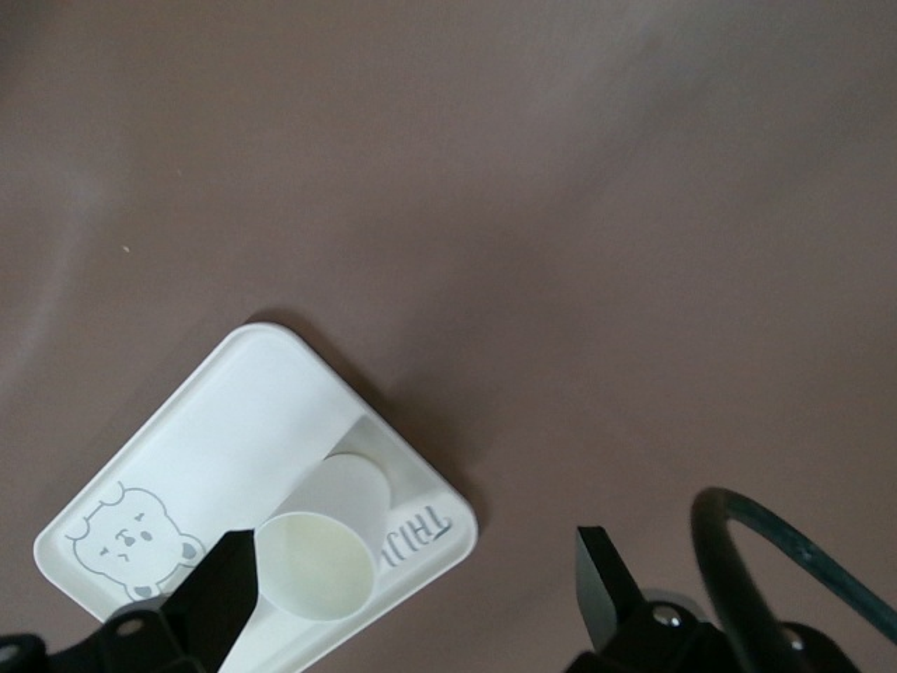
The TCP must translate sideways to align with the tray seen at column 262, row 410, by 11.6 cm left.
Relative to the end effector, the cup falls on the left.
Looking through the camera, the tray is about 36.9 cm away.
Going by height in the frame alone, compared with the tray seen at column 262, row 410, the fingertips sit lower.
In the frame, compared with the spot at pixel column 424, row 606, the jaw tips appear higher.
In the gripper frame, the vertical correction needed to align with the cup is 7.9 cm down.
